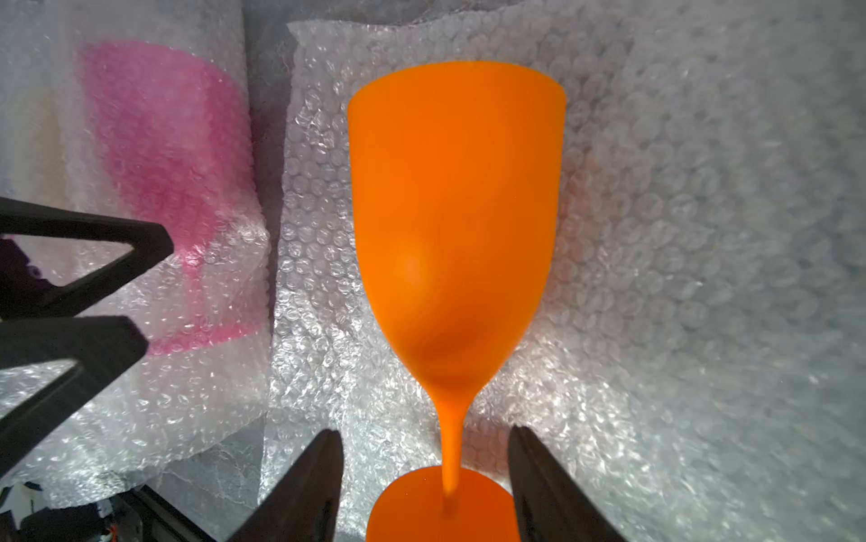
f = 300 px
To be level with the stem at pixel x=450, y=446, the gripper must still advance 0.010 meters.
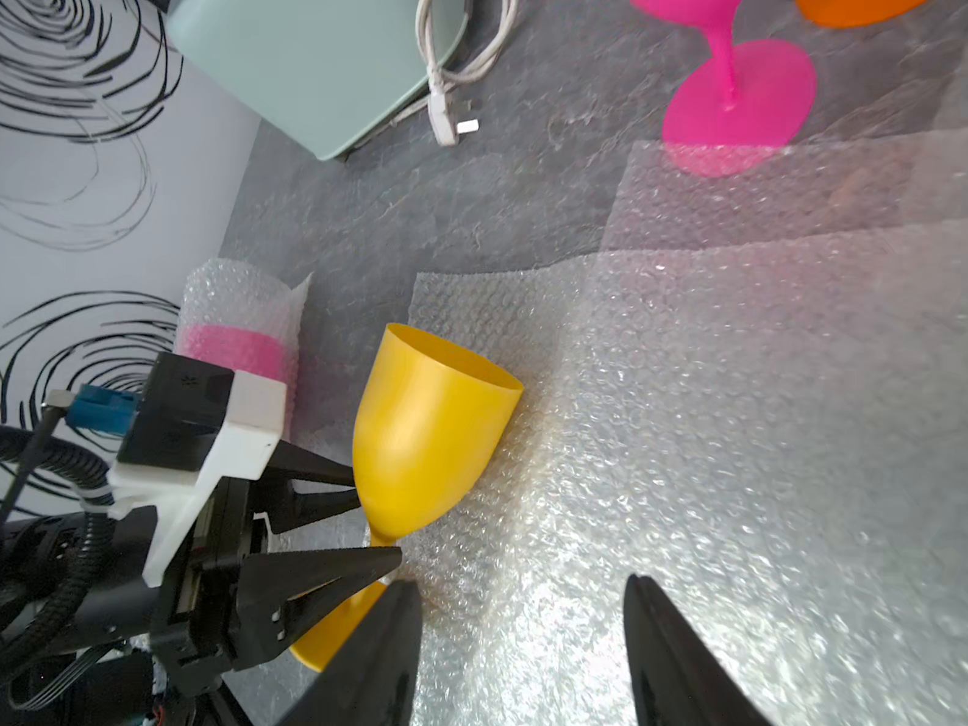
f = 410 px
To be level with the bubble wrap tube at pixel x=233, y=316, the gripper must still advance 0.289 meters.
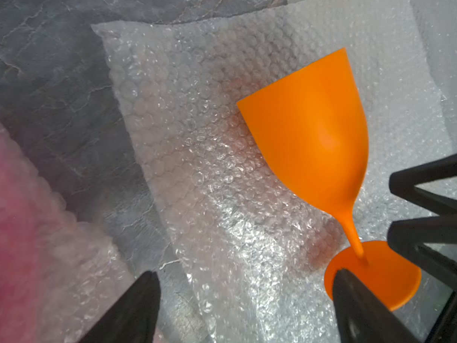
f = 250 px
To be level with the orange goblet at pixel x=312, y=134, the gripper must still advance 0.075 meters.
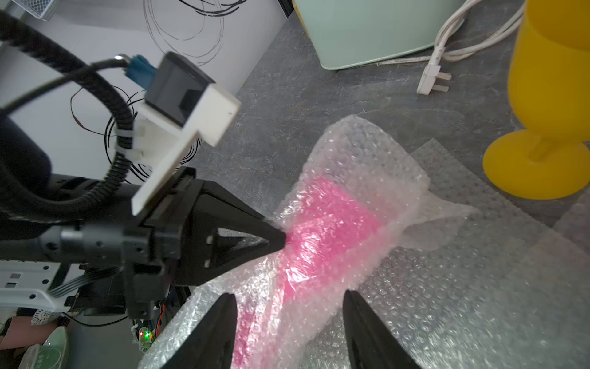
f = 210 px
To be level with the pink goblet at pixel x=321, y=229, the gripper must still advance 0.077 meters.
